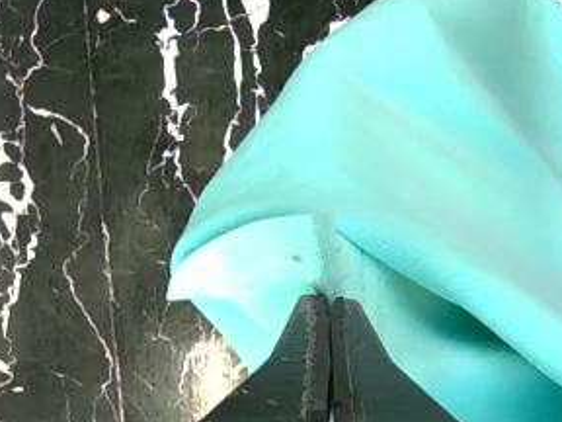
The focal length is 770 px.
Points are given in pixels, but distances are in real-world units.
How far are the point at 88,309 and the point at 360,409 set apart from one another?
1.117ft

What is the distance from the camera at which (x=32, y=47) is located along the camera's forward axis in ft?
1.323

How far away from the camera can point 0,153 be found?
41.4cm

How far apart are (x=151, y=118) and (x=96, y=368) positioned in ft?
0.446

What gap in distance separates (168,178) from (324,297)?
0.256m

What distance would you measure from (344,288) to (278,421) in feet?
0.237

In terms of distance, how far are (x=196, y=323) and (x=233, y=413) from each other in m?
0.311

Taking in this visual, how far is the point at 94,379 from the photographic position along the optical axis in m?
0.415

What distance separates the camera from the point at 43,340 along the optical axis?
0.419 metres

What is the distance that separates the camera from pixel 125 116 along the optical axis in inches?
15.55

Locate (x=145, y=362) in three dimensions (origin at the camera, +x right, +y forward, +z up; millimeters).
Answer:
(-70, 407, -79)

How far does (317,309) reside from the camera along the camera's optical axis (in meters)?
0.136

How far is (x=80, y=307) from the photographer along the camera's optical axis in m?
0.412

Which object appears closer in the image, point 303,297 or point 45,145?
point 303,297

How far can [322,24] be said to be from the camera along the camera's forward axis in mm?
366

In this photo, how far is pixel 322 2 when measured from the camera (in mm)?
365

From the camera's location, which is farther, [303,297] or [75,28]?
[75,28]

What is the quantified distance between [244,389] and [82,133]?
0.324 metres

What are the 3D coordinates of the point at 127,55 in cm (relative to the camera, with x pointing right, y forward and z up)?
(-7.6, 39.1, 7.8)

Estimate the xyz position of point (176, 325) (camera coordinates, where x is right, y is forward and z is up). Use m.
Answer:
(-0.053, 0.400, -0.059)
